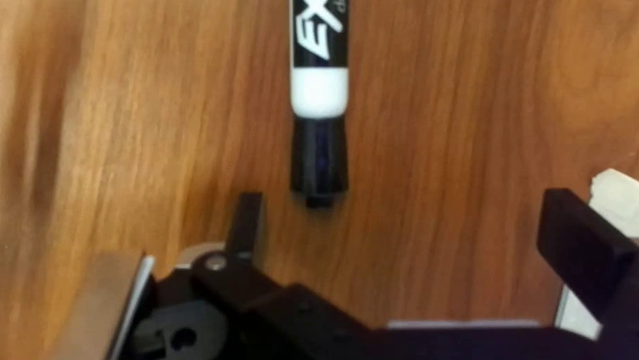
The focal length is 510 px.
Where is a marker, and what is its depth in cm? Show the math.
Position in the image: (329, 8)
Endpoints: (291, 52), (347, 52)
Size in pixels = 347 − 291 = 56 px
Real size ≈ 1.6 cm
Distance = focal length × real size ÷ size in pixels = 510 × 1.6 ÷ 56 = 14.6 cm
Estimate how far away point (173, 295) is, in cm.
10.8
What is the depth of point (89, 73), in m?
0.143
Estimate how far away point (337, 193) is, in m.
0.153
